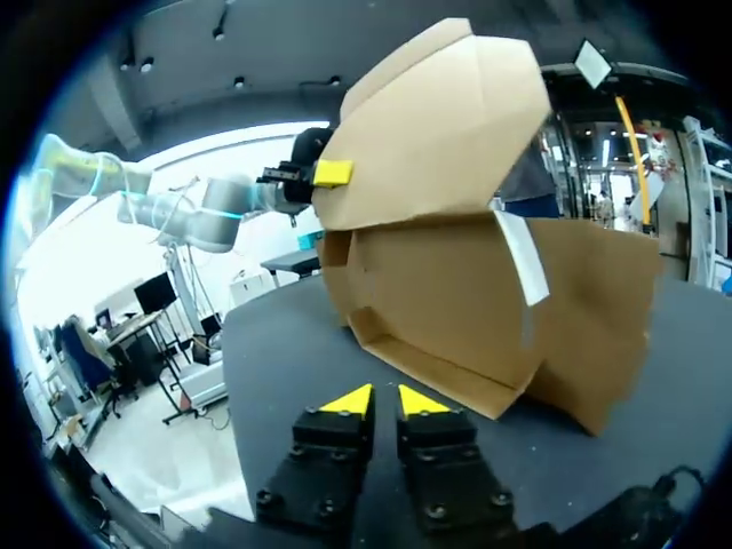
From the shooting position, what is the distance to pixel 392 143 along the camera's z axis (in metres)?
0.153

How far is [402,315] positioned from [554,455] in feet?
0.674

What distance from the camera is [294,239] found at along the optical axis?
305.1cm

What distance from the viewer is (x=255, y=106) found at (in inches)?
86.68

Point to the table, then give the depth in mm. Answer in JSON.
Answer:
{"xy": [276, 356], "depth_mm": 314}

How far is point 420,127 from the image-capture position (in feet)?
0.427

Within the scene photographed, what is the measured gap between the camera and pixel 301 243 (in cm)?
235.0

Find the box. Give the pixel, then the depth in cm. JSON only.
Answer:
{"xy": [458, 297], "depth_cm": 18.6}

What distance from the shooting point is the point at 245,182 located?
37.1cm

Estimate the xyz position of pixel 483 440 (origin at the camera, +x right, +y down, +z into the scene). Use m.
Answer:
(0.071, 0.103, 0.135)

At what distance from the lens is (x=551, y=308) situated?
120 mm

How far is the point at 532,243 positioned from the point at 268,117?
12.199ft

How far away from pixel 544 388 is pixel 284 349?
329 millimetres

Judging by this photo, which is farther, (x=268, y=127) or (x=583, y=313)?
(x=268, y=127)

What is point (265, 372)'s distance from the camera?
27.6cm

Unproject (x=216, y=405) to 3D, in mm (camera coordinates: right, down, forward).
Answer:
(-1221, 820, 1309)

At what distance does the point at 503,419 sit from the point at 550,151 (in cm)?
301.3

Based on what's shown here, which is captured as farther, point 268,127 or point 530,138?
point 268,127
